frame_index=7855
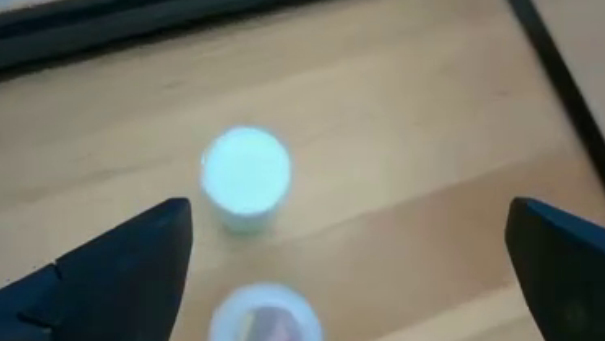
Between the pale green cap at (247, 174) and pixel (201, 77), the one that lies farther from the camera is pixel (201, 77).
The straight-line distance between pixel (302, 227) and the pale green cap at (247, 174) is 2.7 in.
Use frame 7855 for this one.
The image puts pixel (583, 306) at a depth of 3.2 in.
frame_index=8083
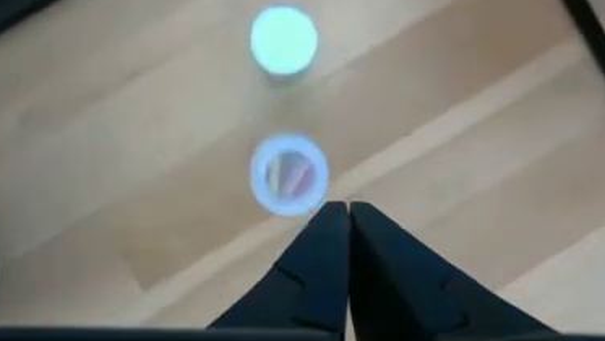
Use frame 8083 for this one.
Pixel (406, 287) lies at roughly 2.7 in from the camera.
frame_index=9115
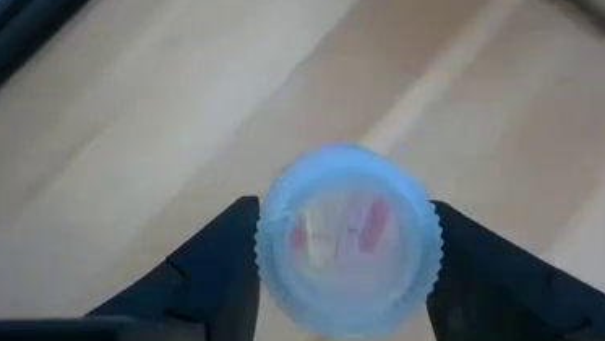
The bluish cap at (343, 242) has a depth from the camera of 3.5 in.
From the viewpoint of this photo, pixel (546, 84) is 9.6 in away.
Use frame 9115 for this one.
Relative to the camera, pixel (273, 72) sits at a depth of 9.7 in.
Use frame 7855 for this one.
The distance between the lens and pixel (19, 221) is 8.0 in.
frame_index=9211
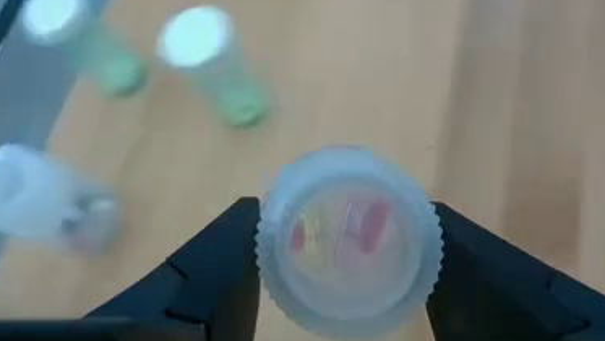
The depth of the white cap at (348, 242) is 3.5 in.
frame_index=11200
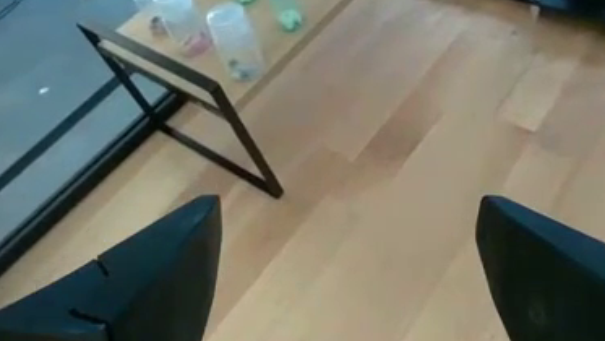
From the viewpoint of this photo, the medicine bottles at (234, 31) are 16.4 in away.
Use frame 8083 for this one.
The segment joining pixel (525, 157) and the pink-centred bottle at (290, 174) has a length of 5.4 in.
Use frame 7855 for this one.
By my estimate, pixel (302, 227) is 8.6 in from the camera.
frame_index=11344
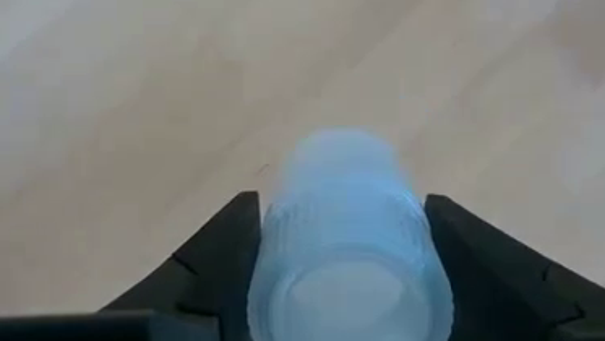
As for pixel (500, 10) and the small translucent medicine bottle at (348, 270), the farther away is pixel (500, 10).
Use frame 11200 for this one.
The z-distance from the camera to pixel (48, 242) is 22.9 in.
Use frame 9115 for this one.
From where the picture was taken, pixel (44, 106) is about 9.8 in away.
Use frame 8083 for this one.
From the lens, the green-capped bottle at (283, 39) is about 7.9 in away.
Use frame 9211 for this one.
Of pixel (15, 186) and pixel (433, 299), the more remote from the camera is pixel (15, 186).
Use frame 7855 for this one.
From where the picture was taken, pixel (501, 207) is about 9.1 in away.
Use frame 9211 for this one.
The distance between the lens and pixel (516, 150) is 14.2 in.
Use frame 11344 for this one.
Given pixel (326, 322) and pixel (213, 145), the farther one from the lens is pixel (213, 145).
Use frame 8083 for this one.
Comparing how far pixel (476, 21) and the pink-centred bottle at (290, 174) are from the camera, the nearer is the pink-centred bottle at (290, 174).
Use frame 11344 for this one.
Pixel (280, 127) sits 9.5 in from the camera.
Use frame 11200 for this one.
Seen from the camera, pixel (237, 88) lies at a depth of 17.6 in.
